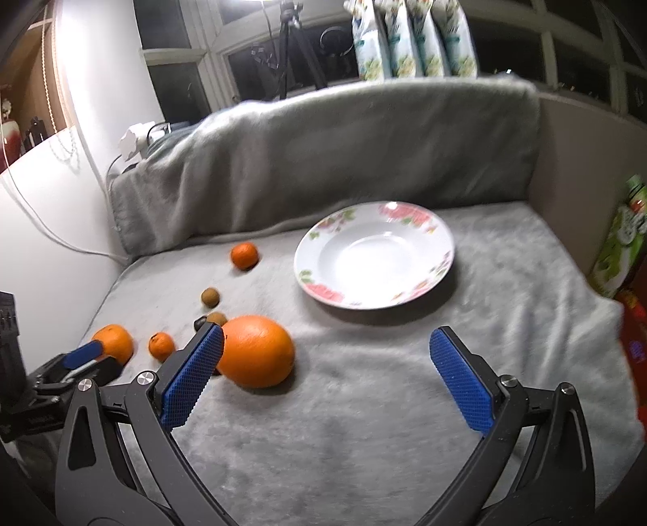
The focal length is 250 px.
The point at x=474, y=76 nearer to the lens than the point at x=252, y=357? Return a boolean.
Answer: false
The point at x=465, y=120 nearer to the lens than the point at x=493, y=289? Return a boolean.
Answer: false
The point at x=388, y=320 nearer to the lens than the point at x=418, y=60? Return a boolean.
Answer: true
Range to the point at x=477, y=378, in centimetres?
Answer: It's about 6.8 cm away.
